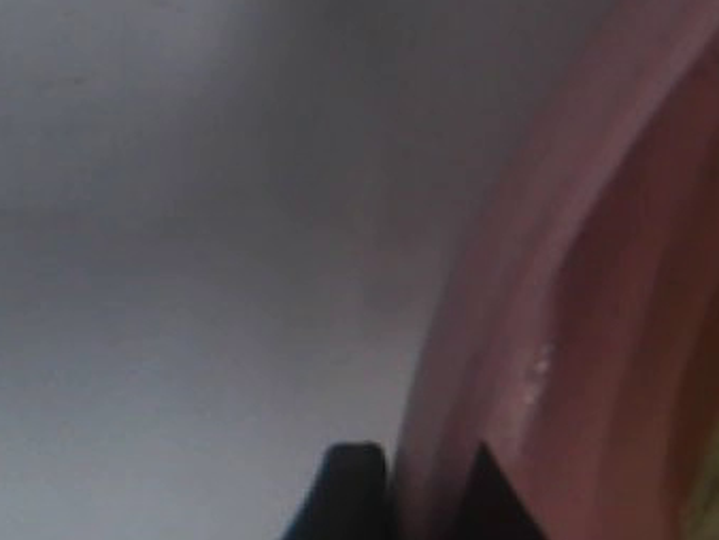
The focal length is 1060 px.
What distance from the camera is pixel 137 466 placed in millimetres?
159

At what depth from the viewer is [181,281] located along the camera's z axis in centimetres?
14.8

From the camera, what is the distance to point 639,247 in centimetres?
11.4

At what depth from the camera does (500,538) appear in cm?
9.3

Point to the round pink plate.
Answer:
(675,158)

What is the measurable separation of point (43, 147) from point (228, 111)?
24mm

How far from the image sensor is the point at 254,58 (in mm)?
137

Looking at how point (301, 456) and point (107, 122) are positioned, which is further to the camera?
point (301, 456)

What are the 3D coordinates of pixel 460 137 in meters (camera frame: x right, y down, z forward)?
(0.014, -0.019, 0.149)

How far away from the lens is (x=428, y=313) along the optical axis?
16.1 centimetres

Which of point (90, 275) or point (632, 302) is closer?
point (632, 302)

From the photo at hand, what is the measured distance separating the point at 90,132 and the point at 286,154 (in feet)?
0.084

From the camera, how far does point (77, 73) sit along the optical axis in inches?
5.20

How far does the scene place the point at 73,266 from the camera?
0.469 feet

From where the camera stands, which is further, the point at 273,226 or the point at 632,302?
the point at 273,226

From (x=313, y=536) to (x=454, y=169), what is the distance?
7.0 centimetres

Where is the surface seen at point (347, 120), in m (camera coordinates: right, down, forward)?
(-0.002, -0.020, 0.144)

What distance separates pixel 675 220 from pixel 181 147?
6.4 centimetres
